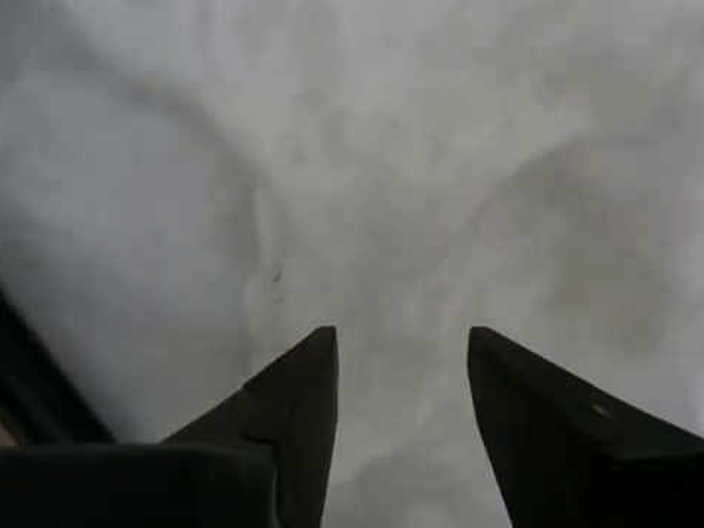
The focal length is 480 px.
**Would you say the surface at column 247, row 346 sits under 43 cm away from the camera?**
Yes.

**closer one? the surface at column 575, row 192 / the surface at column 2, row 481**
The surface at column 2, row 481.

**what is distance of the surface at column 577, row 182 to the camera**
Approximately 16 cm.

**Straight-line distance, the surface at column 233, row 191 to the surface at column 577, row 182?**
Approximately 12 cm.

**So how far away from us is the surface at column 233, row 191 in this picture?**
Approximately 16 cm.

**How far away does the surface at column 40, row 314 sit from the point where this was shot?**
Approximately 17 cm.

